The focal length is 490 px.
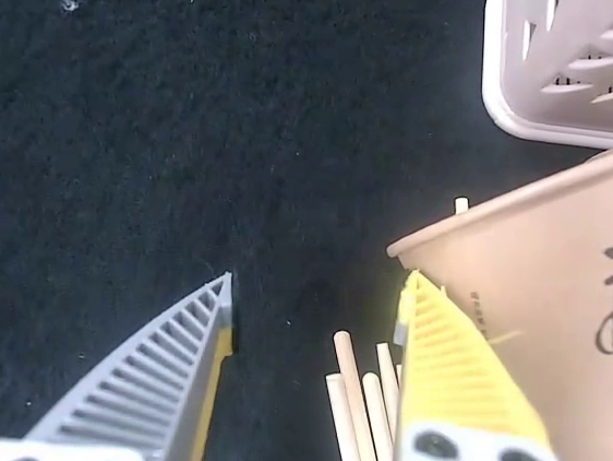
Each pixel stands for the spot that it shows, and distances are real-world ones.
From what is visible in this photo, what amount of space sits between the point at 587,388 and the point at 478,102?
117 millimetres

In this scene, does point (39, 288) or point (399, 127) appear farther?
point (399, 127)

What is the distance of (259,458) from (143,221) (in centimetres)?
8.8

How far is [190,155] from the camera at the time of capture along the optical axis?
182 mm

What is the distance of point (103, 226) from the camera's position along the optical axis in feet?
0.57

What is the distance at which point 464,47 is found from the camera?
0.20m

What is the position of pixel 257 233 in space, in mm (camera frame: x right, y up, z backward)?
(-17, -1, -177)

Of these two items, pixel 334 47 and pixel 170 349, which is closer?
pixel 170 349

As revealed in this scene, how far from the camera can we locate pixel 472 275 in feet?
0.39

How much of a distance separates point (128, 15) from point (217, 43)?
37 millimetres

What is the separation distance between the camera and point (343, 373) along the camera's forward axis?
16.4 centimetres

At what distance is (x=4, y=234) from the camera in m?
0.17

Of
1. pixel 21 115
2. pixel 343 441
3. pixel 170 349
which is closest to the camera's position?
pixel 170 349

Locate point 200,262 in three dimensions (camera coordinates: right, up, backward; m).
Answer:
(-0.037, -0.011, -0.173)

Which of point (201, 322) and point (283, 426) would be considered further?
point (283, 426)

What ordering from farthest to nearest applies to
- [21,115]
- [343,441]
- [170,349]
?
1. [21,115]
2. [343,441]
3. [170,349]

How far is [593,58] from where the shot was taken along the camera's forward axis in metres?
0.14

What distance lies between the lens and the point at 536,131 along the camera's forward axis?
0.19 m

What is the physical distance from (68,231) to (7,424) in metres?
0.07

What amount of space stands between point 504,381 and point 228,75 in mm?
147

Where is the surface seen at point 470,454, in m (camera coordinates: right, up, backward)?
(0.024, -0.032, -0.074)

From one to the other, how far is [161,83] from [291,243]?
8.0cm

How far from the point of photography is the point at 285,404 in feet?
0.54
